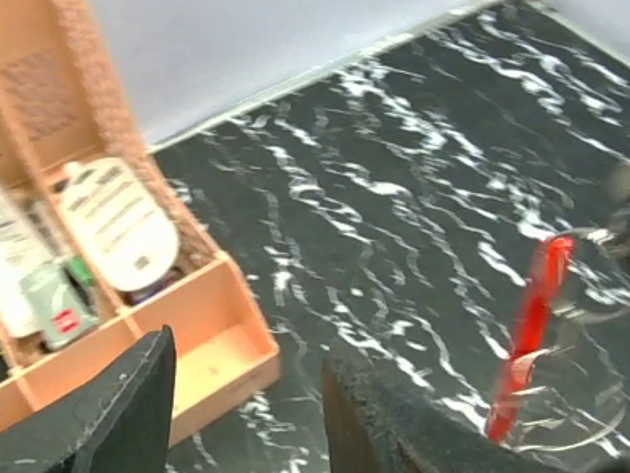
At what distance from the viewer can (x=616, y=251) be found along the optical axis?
13.7 cm

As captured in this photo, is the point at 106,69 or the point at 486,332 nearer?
the point at 106,69

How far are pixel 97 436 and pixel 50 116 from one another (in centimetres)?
55.9

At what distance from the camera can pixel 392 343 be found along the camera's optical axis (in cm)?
50.4

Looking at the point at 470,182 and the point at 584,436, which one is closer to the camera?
the point at 584,436

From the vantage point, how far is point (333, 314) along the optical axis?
20.51 inches

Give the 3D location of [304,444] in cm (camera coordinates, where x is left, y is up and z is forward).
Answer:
(0.8, -15.1, 45.2)

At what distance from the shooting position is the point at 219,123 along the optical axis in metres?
0.67

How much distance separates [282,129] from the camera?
663 mm

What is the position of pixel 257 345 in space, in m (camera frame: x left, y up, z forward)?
(0.045, -0.085, 0.489)

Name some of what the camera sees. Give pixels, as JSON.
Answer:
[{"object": "keys", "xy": [527, 338]}]

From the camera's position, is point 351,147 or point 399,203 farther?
point 351,147

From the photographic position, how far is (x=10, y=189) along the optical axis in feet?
1.90

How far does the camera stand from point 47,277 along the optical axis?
1.296 feet

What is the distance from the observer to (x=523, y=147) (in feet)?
2.10

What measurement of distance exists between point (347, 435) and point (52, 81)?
0.54 meters

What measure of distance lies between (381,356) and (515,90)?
352mm

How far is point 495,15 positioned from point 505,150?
23.0 cm
